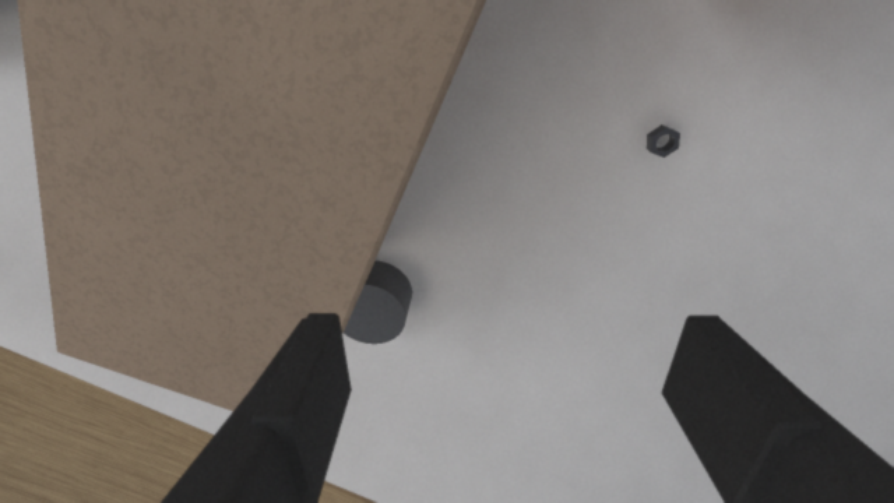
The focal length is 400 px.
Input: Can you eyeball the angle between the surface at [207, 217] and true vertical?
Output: Roughly 90 degrees
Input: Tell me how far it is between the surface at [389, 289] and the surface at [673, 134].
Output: Roughly 16.6 centimetres
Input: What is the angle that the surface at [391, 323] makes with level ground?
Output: Roughly 0 degrees
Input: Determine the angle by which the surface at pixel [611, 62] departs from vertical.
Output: Roughly 90 degrees
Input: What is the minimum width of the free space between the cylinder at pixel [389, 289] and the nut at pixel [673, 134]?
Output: Roughly 15.2 centimetres
